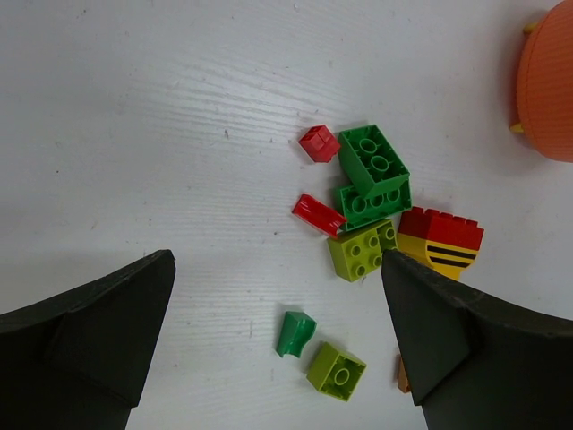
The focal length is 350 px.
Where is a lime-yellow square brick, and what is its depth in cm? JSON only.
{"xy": [336, 369], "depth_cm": 26.0}
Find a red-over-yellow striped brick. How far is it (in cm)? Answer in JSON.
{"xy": [440, 246], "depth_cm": 27.0}
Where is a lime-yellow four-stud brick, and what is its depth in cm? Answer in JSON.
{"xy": [360, 250], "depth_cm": 24.8}
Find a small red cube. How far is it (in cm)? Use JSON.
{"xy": [320, 144], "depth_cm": 23.0}
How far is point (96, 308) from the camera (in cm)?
9.1
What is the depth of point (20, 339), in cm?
6.6
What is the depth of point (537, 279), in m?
0.39
